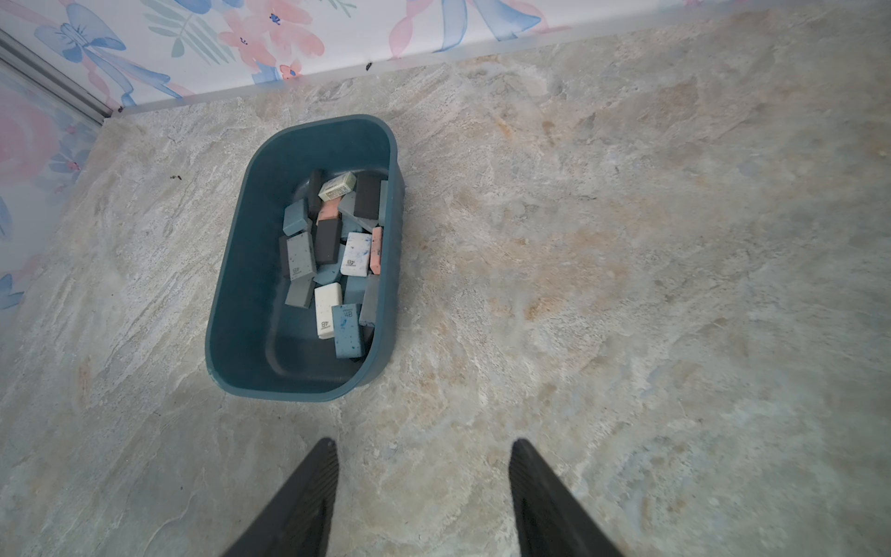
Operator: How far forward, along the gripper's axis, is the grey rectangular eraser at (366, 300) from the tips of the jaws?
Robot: 17.7 centimetres.
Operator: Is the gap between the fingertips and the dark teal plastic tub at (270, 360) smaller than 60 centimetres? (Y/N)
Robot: Y.
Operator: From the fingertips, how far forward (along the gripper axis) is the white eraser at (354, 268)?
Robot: 21.0 centimetres.
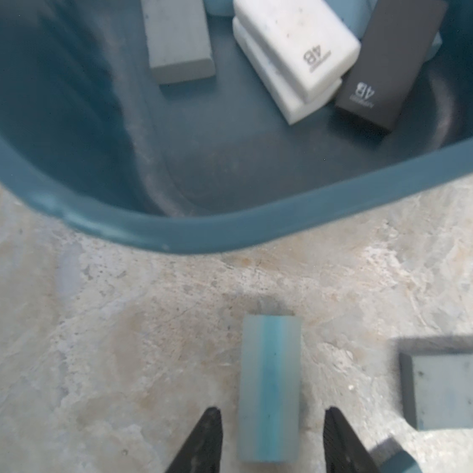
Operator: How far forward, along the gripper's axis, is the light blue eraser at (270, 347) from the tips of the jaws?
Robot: 1.2 centimetres.
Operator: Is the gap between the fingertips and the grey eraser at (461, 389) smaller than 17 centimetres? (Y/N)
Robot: Y.
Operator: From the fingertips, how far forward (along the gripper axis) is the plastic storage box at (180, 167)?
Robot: 5.5 centimetres.
